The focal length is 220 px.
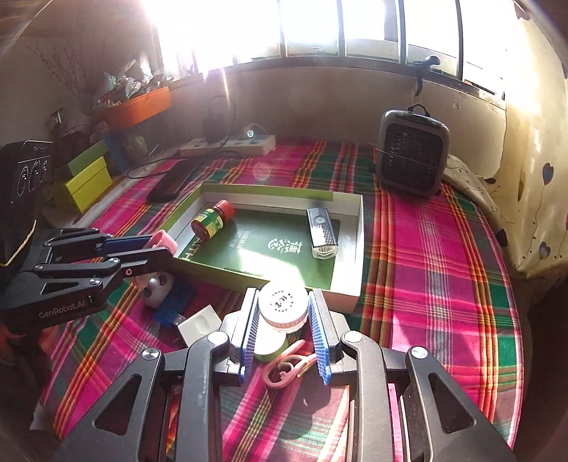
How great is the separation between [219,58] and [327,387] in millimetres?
708

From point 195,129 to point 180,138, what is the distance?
83 millimetres

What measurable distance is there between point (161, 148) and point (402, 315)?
2.435 ft

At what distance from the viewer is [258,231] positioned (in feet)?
0.921

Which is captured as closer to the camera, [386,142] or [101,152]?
[386,142]

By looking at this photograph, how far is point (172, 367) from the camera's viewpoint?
0.197 feet

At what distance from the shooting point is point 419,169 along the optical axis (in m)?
0.286

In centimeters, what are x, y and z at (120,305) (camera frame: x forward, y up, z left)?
(20.7, -9.0, 20.2)

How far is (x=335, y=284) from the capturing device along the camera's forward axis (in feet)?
0.702

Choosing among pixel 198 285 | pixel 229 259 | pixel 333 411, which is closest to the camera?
pixel 333 411

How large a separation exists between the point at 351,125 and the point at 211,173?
33.4 centimetres

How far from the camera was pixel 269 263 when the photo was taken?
241 mm

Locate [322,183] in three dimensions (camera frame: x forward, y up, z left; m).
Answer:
(0.359, 0.079, -0.064)

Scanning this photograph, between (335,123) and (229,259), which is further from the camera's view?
(335,123)

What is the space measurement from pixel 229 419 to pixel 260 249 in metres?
0.185

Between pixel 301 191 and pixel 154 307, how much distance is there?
0.747 ft

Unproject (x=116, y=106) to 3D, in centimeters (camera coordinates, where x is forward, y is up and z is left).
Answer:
(40.5, 34.7, 45.8)

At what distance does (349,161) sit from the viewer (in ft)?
1.377

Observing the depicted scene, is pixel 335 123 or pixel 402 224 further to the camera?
pixel 335 123

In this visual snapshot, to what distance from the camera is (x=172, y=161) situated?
0.522 m

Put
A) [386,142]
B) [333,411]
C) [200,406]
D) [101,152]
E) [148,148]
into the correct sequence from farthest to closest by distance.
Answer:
[148,148] → [101,152] → [386,142] → [333,411] → [200,406]

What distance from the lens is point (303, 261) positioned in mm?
239

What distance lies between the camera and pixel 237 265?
0.794 ft
